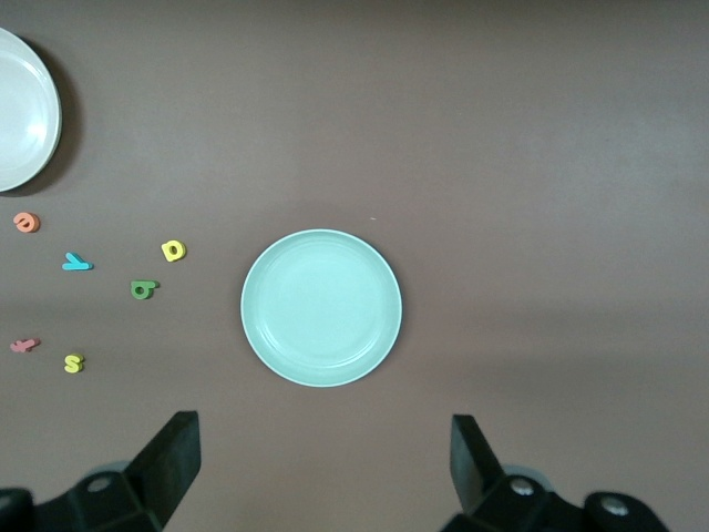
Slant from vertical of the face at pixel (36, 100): 80 degrees
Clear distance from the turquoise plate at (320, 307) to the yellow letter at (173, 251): 9.1cm
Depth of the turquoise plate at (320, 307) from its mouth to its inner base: 1.8cm
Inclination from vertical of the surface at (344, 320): 90 degrees
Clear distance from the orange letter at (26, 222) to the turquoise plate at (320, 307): 28.4cm
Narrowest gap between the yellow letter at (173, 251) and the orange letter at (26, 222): 16.6cm
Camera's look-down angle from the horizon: 83 degrees
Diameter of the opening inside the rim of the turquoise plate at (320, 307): 18.8cm
